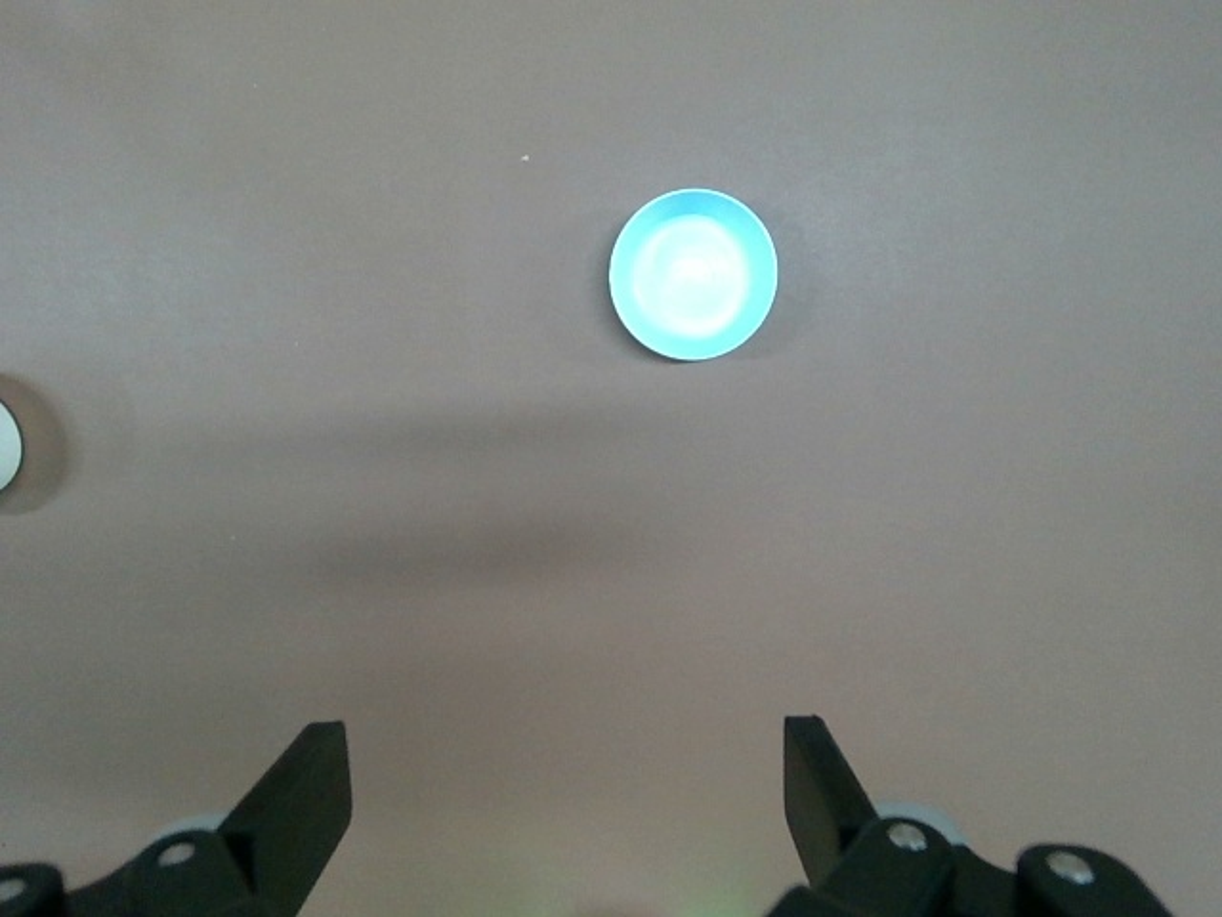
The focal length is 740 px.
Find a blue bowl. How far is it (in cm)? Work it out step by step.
Pixel: (692, 272)
Endpoints: (693, 190), (693, 362)
Size in pixels = 362 − 190 = 172 px
Real size ≈ 12.6 cm
Depth = focal length × real size / size in pixels = 740 × 12.6 / 172 = 54.2 cm
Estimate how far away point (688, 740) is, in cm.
63.7
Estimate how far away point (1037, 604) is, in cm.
60.6
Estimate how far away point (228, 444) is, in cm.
61.1
